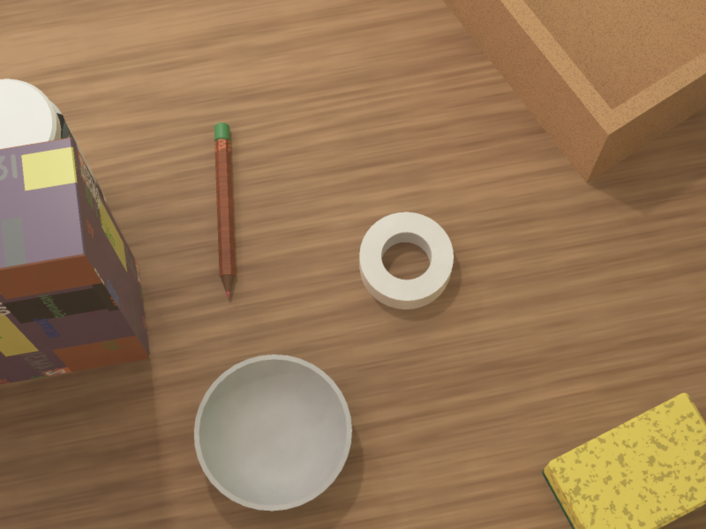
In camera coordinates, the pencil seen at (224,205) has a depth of 0.798 m.
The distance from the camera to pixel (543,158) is 0.819 m.
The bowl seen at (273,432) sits 0.756 m from the camera.
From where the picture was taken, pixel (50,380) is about 0.771 m away.
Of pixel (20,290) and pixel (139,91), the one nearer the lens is pixel (20,290).
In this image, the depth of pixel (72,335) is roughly 0.702 m.
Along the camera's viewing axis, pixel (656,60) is 0.839 m out.
